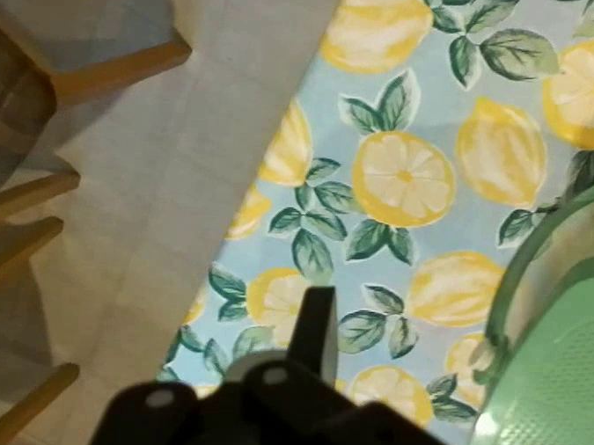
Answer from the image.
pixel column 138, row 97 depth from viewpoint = 144.1 cm
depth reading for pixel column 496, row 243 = 47.4 cm
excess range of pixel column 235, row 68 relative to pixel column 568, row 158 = 91.3 cm
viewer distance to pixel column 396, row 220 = 49.4 cm
